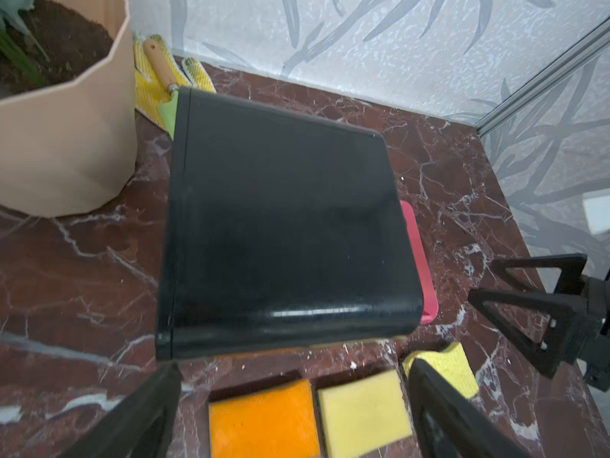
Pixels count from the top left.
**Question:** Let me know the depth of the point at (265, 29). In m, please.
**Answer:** Estimated at 0.457 m.

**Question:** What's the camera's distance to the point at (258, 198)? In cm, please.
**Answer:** 18.0 cm or so.

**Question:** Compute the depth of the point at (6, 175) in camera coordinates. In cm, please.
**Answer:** Estimated at 18.2 cm.

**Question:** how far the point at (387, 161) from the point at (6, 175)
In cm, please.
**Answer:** Best guess: 31.2 cm.

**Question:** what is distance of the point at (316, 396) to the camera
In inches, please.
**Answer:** The camera is 12.8 in from the point at (316, 396).

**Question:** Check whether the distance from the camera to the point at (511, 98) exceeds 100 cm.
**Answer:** nope

